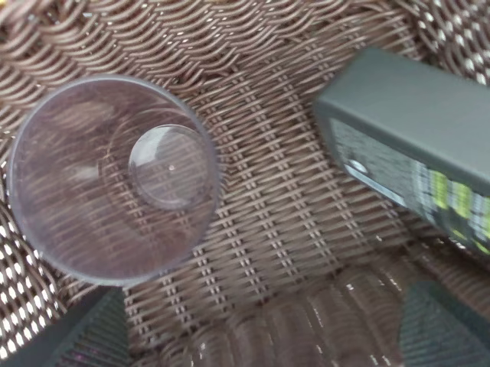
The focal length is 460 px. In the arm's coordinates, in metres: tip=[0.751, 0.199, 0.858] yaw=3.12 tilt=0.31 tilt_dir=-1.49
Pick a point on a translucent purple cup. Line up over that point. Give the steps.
Translucent purple cup: pixel (115, 180)
Going straight down, the gripper lands at: (261, 219)
Offset right in the image ≈ -0.076 m
Offset up in the image ≈ 0.023 m
Image right, in the arm's axes = (cos(yaw), sin(yaw)) = (cos(3.12), sin(3.12)) = (-1.000, 0.022)
Image up, in the arm's axes = (-sin(yaw), cos(yaw)) = (-0.022, -1.000)
Move = offset right × image right + offset up × image up = -0.076 × (-1.000, 0.022) + 0.023 × (-0.022, -1.000) = (0.075, -0.025) m
Target = tip + move = (0.751, 0.199) + (0.075, -0.025) = (0.826, 0.174) m
Length of the move = √(0.075² + (-0.025)²) = 0.079 m
Already lined up (within 0.02 m)? 0.079 ≥ 0.02, so no
